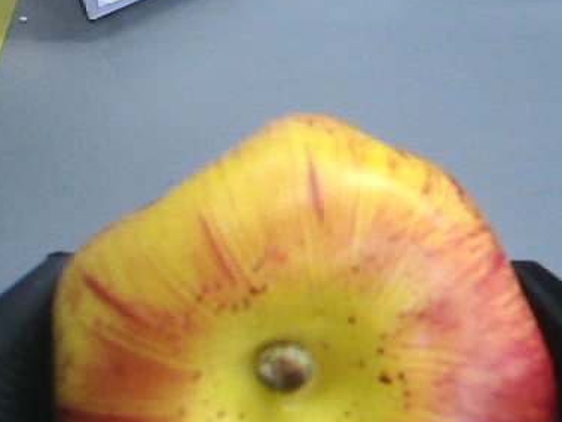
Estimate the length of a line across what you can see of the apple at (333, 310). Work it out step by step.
Real size ≈ 6.3 cm
Opposite edges: (54, 310), (530, 310)
Size in pixels = 530 - 54 = 476 px
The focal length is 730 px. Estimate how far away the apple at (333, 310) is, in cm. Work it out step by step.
Depth = focal length × real size / size in pixels = 730 × 6.3 / 476 = 9.7 cm
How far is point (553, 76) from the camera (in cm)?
139.1
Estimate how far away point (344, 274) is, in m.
0.09
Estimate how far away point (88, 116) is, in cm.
135.0
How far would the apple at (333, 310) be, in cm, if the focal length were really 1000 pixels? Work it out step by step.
Depth = focal length × real size / size in pixels = 1000 × 6.3 / 476 = 13.2 cm
